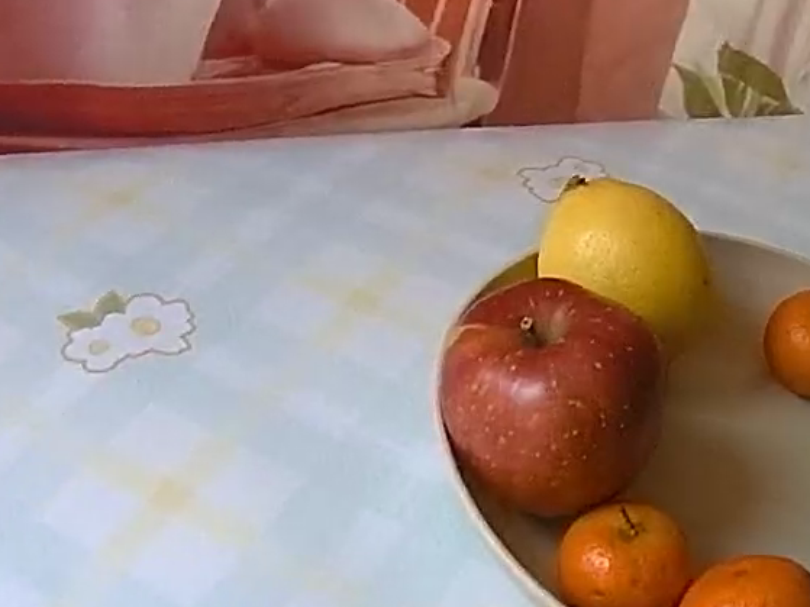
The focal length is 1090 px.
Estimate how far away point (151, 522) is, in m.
0.296
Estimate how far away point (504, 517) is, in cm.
28.3
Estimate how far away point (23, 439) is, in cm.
31.2
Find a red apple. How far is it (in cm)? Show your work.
Position in the image: (545, 377)
Edge pixels: (539, 514), (559, 280)
Span in pixels = sqrt((559 - 539)^2 + (514 - 280)^2) = 235 px
Physical span: about 6.3 cm
Depth = focal length * physical span / span in pixels = 1090 * 6.3 / 235 = 29.2 cm
